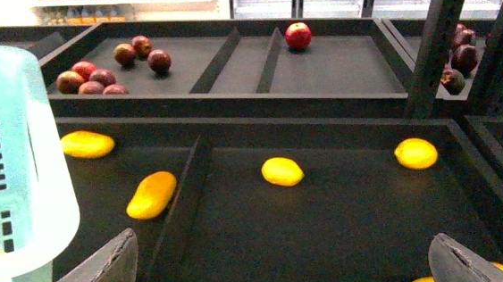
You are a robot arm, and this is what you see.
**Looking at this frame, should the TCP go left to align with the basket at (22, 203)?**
yes

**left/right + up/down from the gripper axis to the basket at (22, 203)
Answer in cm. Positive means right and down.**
-29.6, 19.1

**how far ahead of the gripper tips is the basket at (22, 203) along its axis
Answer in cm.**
27.9

